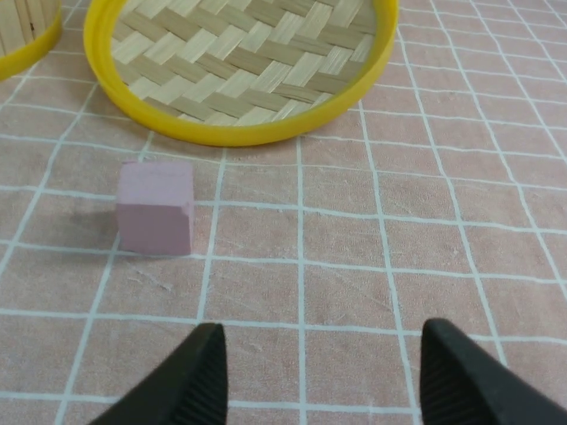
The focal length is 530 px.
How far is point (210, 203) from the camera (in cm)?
30.8
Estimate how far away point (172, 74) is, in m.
0.391
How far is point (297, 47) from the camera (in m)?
0.396
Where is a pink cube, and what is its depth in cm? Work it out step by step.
Pixel: (155, 190)
Edge pixels: (155, 162), (155, 254)
Size in the image = 254 - 162 = 92 px
Physical size: about 4.7 cm
Depth = focal length * physical size / size in the image = 530 * 4.7 / 92 = 27.1 cm
